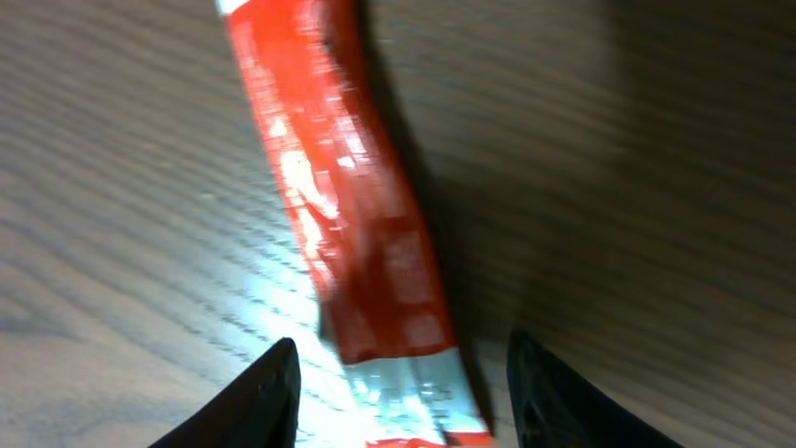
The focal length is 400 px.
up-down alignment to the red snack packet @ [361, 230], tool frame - Up by 33 millimeters.
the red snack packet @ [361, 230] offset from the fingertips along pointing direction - 7 millimeters.
